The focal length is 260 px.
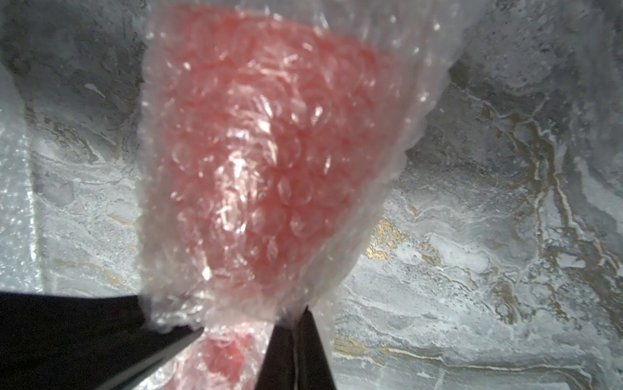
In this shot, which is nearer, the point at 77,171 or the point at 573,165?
the point at 573,165

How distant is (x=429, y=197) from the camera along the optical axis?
0.161m

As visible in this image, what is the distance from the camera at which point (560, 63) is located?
0.137m

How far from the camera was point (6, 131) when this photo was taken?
16.8cm

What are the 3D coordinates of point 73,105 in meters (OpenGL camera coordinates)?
(-0.151, 0.053, -0.161)

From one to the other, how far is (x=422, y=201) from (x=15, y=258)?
0.294 meters

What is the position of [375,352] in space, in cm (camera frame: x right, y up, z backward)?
(4.4, -10.2, -19.4)

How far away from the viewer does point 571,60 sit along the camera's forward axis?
137 millimetres

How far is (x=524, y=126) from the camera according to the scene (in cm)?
14.7

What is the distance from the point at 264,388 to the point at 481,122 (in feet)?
0.512

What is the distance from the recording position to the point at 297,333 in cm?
8.3

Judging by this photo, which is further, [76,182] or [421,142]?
[76,182]

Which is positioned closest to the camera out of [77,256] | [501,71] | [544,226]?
[501,71]

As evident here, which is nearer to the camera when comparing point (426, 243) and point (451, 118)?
point (451, 118)

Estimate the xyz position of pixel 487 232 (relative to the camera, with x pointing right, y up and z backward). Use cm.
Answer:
(10.6, -2.1, -16.4)

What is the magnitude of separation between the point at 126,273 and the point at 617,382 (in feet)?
1.113

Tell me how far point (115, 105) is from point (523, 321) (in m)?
0.289

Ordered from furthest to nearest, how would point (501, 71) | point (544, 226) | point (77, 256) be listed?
point (77, 256) → point (544, 226) → point (501, 71)

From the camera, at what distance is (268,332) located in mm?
137

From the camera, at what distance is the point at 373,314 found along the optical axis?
0.185 metres

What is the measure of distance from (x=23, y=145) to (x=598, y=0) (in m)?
0.342

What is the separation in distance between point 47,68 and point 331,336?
0.802 feet

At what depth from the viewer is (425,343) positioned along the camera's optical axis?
0.617ft
